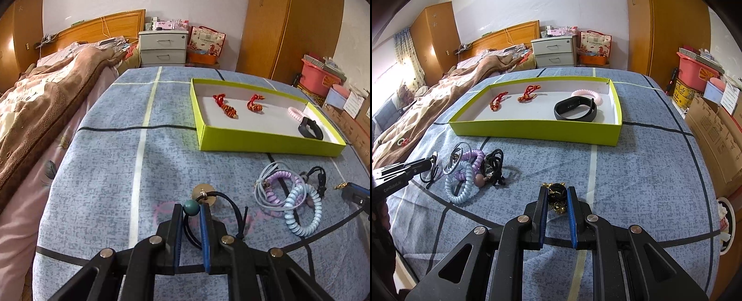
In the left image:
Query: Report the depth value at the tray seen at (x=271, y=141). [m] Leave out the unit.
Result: 0.170
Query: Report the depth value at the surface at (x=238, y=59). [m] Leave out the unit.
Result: 1.547
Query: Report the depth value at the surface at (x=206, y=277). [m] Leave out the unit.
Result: 0.087
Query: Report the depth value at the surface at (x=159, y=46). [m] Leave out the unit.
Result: 1.098
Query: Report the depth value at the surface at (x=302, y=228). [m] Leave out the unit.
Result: 0.108
